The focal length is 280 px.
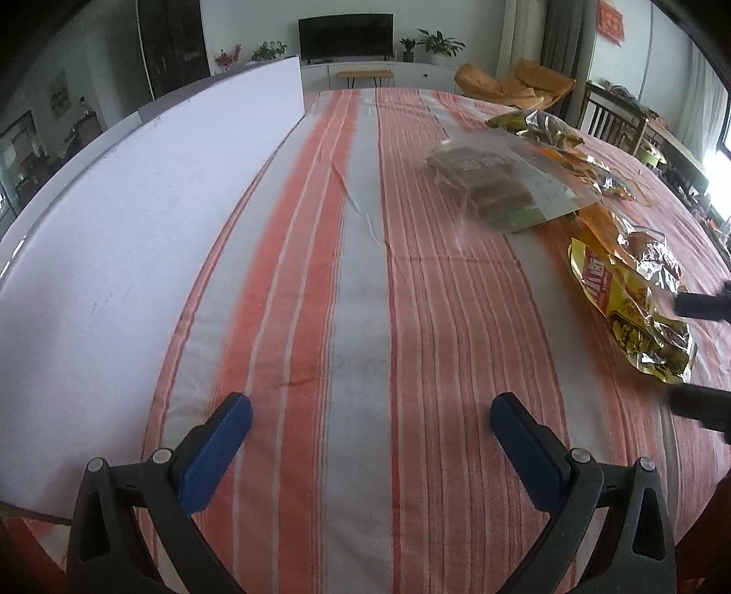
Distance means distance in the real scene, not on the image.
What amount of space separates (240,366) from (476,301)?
122 millimetres

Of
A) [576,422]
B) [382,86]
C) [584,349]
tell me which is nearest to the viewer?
[576,422]

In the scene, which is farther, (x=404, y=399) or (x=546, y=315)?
(x=546, y=315)

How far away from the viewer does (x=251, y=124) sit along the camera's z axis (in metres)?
0.18

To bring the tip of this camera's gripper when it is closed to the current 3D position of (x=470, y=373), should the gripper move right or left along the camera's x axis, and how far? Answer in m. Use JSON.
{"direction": "right", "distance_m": 0.046}

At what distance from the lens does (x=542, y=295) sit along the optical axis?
144 mm

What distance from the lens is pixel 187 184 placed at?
0.403 ft

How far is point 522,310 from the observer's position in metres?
0.14

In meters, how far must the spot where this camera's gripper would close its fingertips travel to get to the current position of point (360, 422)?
0.03

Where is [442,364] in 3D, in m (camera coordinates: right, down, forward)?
(0.033, 0.023, 0.121)

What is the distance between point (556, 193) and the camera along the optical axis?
0.15 metres

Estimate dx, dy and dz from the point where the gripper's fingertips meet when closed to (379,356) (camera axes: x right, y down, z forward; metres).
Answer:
(0.005, -0.016, -0.007)

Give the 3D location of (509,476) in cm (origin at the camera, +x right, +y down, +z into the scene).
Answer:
(5.8, 6.7, 9.2)

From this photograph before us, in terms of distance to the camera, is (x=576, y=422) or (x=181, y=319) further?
(x=181, y=319)

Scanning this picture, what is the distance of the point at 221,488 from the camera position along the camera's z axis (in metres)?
0.09

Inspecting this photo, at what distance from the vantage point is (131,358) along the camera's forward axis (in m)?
0.09

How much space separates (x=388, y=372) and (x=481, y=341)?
0.158 feet

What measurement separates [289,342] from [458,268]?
0.10 metres

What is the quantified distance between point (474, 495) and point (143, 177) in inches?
7.75

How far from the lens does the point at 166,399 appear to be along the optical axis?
10.7 centimetres

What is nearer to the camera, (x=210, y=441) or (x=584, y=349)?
(x=210, y=441)

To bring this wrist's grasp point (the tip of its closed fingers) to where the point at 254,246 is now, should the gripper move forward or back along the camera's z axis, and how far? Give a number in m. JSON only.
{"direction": "forward", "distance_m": 0.034}

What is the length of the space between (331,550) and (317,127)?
38.6 cm

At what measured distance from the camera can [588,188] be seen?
0.14m

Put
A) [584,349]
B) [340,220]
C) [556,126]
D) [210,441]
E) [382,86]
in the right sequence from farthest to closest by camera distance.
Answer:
[382,86] > [556,126] > [340,220] > [584,349] > [210,441]

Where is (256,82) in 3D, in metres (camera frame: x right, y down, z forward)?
(-0.097, -0.201, 0.169)

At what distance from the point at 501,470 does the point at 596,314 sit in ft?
0.39
